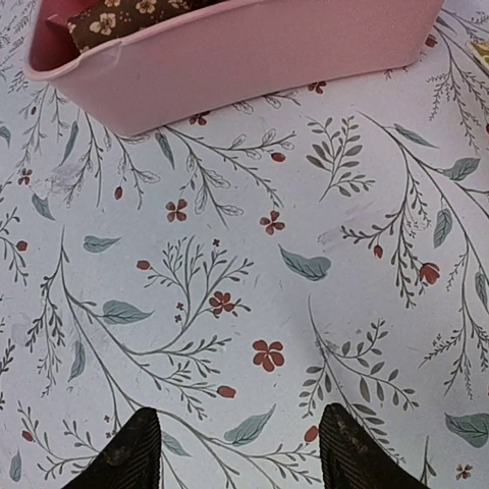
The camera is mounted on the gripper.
the pink divided box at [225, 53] lateral offset from the fingertips (millimetres) = 5 left
remaining end effector advance to the pink divided box (millimetres) = 113
